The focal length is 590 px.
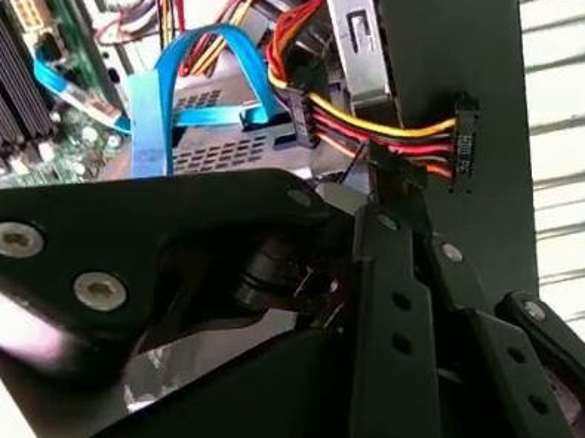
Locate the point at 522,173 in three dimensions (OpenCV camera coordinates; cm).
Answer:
(7.0, -1.4, 17.4)

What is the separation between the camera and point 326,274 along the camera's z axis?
11.7cm

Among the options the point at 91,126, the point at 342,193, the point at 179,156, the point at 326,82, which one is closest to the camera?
the point at 342,193

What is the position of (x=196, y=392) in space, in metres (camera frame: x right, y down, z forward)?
(-0.011, 0.021, 0.071)

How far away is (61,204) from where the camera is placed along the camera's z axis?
8.4cm

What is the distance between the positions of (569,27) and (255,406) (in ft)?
1.04

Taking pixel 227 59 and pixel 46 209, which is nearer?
pixel 46 209

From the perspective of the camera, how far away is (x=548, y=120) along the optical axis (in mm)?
344

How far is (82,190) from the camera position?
0.290ft

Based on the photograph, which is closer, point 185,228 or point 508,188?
point 185,228

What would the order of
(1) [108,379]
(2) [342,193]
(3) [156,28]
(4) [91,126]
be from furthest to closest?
(4) [91,126]
(3) [156,28]
(2) [342,193]
(1) [108,379]

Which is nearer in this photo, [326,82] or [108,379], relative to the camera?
[108,379]

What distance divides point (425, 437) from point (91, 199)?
0.186ft

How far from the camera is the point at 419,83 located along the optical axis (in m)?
0.16

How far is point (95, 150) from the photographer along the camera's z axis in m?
0.35

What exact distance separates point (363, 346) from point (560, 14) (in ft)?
0.99

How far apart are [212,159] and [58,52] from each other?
0.428 feet

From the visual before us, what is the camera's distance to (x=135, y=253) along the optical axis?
82 millimetres

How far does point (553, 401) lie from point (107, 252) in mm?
68

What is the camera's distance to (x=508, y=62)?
0.16m

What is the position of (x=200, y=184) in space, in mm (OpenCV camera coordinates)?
(-16, -6, 103)

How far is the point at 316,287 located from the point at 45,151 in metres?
0.26

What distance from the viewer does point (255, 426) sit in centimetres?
7.0
